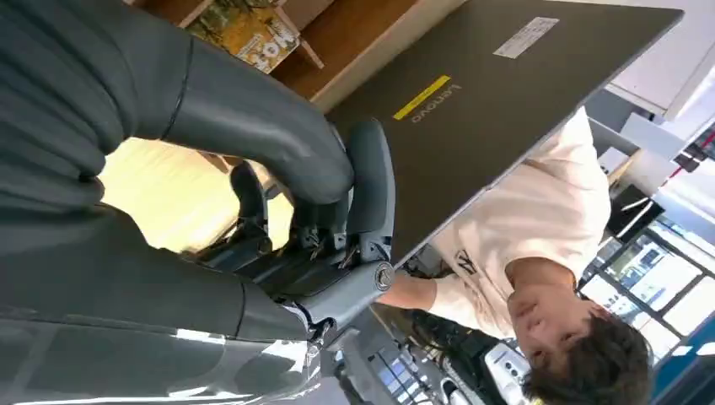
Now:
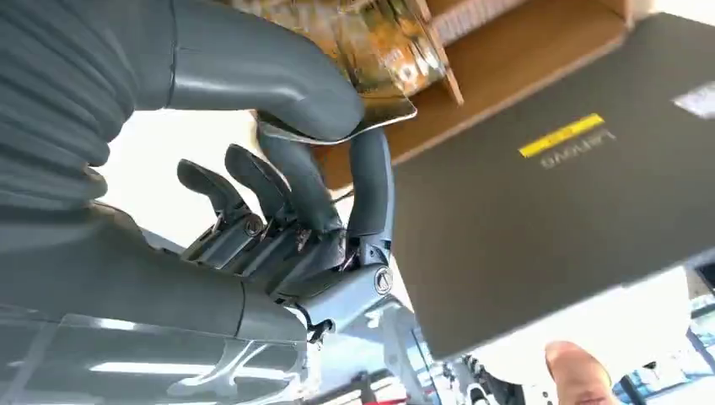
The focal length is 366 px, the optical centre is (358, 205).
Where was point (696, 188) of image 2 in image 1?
[519, 105]
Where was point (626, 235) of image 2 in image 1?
[482, 151]
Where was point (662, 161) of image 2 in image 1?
[495, 94]
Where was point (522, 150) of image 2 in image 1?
[395, 116]
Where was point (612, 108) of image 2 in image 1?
[454, 66]
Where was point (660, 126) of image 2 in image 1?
[489, 71]
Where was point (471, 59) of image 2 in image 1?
[324, 37]
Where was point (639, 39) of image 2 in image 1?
[463, 17]
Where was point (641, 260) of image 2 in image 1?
[495, 163]
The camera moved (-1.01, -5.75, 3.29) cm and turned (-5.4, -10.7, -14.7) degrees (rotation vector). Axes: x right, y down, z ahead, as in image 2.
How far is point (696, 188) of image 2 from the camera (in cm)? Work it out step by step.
In image 1: (519, 105)
Lens distortion: small
Without the rotation = (519, 105) rotated by (5.4, 10.7, 14.7) degrees = (644, 114)
Shift in y = 114 − 188 = -74 px
Pixels from centre = 114 − 205 = -91 px
Depth = (focal length × move down − pixels from centre × move ahead) / shift = (366 × (-5.75) − (-91) × 3.29) / (-74) = (-2104.5 − (-299.39)) / (-74) = -1805.11 / (-74) = 24.4 cm
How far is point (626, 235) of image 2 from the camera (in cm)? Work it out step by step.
In image 1: (482, 151)
Lens distortion: small
Without the rotation = (482, 151) rotated by (5.4, 10.7, 14.7) degrees = (582, 155)
Shift in y = 155 − 235 = -80 px
Pixels from centre = 155 − 205 = -50 px
Depth = (focal length × move down − pixels from centre × move ahead) / shift = (366 × (-5.75) − (-50) × 3.29) / (-80) = (-2104.5 − (-164.5)) / (-80) = -1940 / (-80) = 24.2 cm
